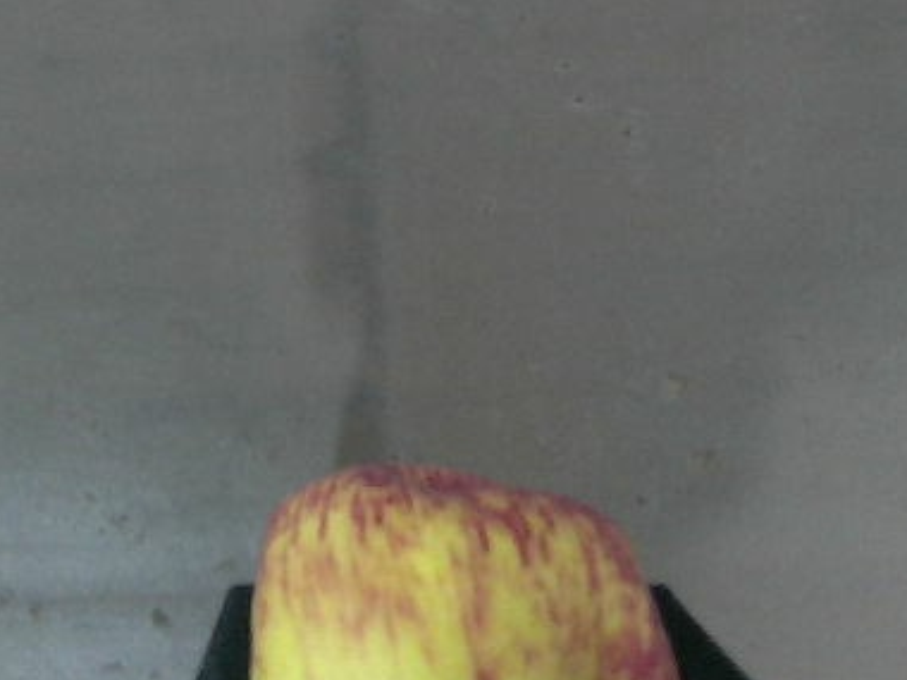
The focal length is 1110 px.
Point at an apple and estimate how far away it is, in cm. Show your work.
Position in the image: (461, 650)
Opposite edges: (254, 640), (667, 640)
Span in the image = 667 - 254 = 413 px
Real span ≈ 4.8 cm
Depth = focal length × real span / span in the image = 1110 × 4.8 / 413 = 12.9 cm
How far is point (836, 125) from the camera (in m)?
0.181
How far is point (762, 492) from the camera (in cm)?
18.8
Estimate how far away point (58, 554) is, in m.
0.192
